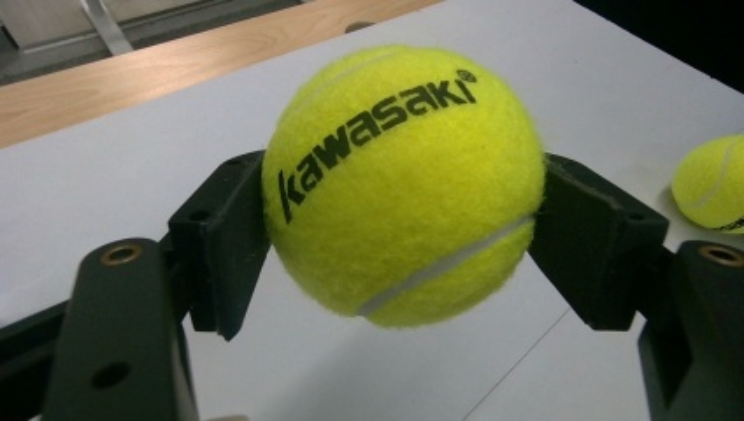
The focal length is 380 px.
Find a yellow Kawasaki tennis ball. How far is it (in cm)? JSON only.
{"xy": [404, 185], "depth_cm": 6.0}
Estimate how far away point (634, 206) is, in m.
0.076
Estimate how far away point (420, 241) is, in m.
0.062
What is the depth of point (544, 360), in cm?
20.7
